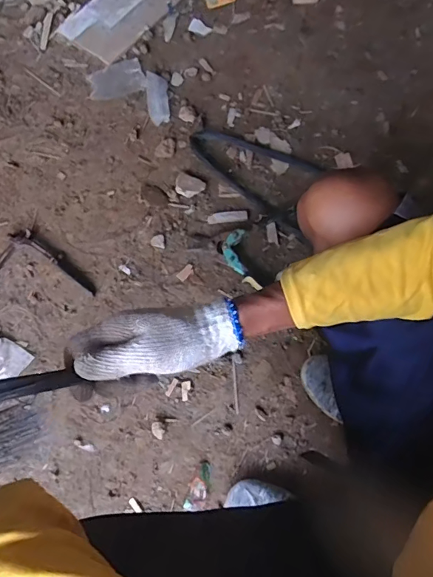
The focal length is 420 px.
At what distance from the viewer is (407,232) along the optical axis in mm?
380

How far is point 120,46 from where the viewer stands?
1.087m

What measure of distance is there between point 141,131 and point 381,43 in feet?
2.249

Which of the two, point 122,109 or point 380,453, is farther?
point 122,109

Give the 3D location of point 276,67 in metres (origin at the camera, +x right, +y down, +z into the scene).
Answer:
(0.158, -0.579, 1.057)

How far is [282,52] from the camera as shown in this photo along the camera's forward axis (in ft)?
3.498

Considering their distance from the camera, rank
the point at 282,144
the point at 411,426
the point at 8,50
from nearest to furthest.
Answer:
the point at 411,426 → the point at 282,144 → the point at 8,50

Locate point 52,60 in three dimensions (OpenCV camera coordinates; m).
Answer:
(-0.436, -0.607, 1.094)

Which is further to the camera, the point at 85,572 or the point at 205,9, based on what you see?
the point at 205,9

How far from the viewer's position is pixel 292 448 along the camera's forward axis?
800 mm

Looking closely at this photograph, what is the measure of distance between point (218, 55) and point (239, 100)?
0.165 metres

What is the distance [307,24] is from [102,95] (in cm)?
58.2

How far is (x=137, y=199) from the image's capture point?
0.970 m

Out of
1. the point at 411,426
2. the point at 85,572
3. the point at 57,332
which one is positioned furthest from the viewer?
the point at 57,332

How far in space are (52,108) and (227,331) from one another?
0.921 metres

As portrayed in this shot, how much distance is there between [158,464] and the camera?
31.52 inches

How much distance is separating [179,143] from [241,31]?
0.399m

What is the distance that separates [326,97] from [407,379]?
2.562ft

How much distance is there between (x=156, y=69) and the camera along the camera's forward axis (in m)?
1.086

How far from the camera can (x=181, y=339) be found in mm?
377

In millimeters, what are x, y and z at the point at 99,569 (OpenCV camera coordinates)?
(-85, 203, 321)

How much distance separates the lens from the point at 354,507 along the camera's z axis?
49.1cm

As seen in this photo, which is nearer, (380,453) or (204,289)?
(380,453)
